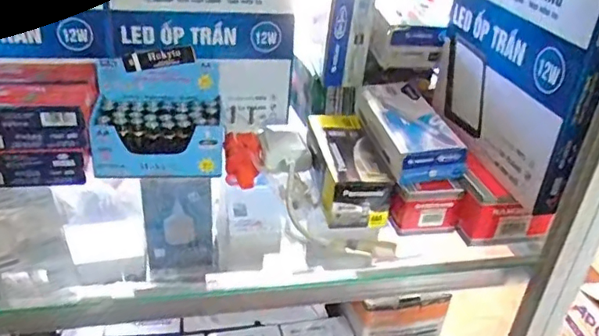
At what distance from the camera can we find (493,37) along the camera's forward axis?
0.451m

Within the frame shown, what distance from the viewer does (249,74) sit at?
0.592 metres

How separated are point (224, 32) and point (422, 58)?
20.2cm

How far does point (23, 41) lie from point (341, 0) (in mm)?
310

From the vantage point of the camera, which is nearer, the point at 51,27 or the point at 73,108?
the point at 73,108

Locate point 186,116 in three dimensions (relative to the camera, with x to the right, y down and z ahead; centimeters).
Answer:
(-10.8, -5.0, 52.3)

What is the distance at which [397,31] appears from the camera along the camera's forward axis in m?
0.530

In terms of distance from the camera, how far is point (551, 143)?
0.391m

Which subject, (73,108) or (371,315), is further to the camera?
(371,315)

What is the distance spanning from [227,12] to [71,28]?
0.152 meters

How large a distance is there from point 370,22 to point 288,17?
88mm

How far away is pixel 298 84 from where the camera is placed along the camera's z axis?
2.079 ft

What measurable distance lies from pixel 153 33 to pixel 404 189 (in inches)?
11.62

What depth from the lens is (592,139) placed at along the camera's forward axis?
0.374 m

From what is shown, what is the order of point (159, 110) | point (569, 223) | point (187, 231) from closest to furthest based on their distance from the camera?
point (569, 223), point (159, 110), point (187, 231)

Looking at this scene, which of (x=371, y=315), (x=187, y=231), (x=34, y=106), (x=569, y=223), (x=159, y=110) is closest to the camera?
(x=569, y=223)

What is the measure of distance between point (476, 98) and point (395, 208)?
0.393 ft

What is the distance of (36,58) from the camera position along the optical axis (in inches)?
20.49

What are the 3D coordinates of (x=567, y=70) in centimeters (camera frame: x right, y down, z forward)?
(18.0, -6.5, 37.0)

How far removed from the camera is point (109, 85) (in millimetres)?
542

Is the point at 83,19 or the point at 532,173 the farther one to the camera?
the point at 83,19

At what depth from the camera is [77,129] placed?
476 mm

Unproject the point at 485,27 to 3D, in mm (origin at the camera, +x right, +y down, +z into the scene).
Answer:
(156, -118, 461)
